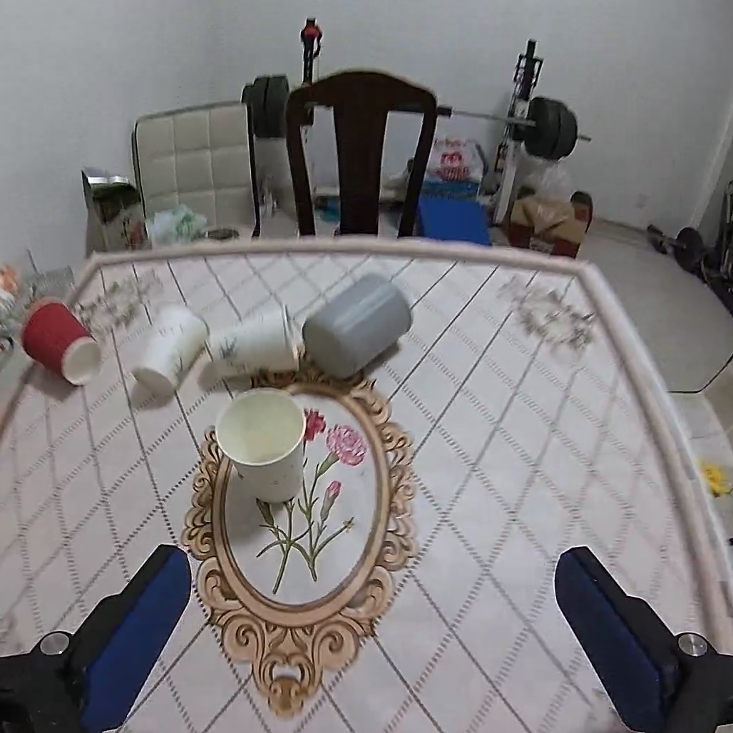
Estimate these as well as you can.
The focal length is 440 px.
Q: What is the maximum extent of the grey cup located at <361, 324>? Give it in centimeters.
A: 12.7 centimeters.
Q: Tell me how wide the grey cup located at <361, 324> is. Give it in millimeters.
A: 79 millimeters.
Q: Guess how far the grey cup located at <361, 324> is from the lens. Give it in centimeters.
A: 46.1 centimeters.
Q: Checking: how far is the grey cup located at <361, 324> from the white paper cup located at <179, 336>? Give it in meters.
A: 0.211 meters.
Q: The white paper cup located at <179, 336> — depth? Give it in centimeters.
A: 46.6 centimeters.
